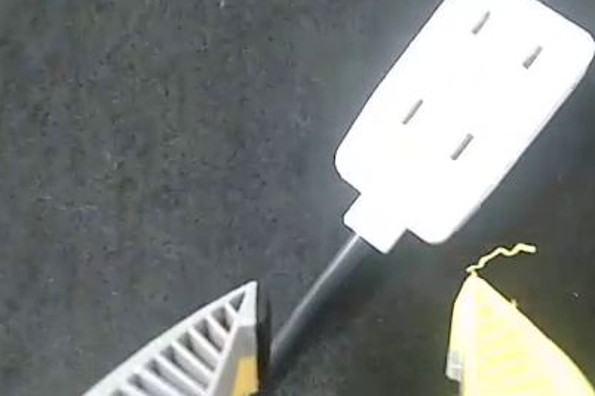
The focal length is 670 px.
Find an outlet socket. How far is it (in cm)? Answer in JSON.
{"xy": [463, 104], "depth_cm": 12.8}
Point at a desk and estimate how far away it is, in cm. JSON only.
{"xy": [18, 76], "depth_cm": 17.2}
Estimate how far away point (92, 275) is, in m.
0.162
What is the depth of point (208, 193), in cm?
15.8
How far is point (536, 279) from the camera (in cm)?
14.1
